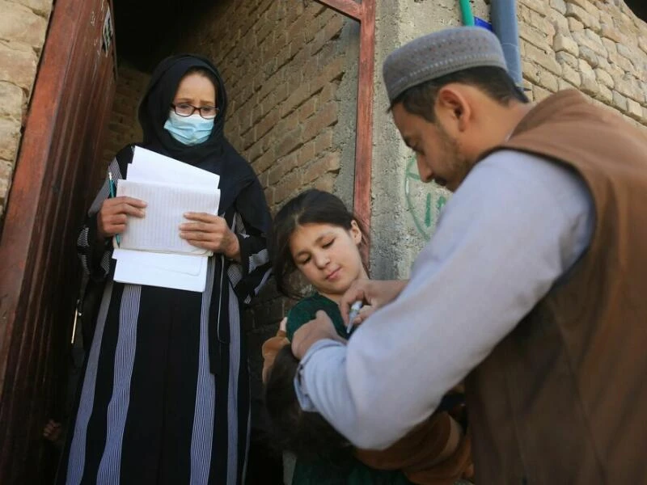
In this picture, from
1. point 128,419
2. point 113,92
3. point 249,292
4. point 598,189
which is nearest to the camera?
point 598,189

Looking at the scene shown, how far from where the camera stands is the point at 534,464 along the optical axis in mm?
828

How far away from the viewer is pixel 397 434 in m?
0.81

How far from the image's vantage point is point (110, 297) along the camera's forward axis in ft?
6.10

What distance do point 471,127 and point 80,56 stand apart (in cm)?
167

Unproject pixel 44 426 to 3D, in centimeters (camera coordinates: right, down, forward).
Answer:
(-102, 67, 213)

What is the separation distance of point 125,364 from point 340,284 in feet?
2.27

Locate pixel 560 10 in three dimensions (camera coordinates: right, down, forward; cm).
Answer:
(132, -130, 325)

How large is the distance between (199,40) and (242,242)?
9.53 feet

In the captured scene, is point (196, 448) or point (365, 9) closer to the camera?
point (196, 448)

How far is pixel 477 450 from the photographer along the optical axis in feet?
3.10

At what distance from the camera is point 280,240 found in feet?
5.91

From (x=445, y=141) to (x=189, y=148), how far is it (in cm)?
126

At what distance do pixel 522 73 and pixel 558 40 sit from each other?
0.54 m

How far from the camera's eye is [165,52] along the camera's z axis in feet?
16.5

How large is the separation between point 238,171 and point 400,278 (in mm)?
703

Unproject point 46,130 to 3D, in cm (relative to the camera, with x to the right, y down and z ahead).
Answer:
(-88, -36, 185)

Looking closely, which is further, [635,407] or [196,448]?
[196,448]

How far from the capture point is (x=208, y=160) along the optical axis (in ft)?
6.88

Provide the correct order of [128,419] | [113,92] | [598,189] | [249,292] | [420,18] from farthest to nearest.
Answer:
1. [113,92]
2. [420,18]
3. [249,292]
4. [128,419]
5. [598,189]

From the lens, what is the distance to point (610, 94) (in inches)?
131

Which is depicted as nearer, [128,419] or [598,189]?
[598,189]

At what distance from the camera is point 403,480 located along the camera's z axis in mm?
1407
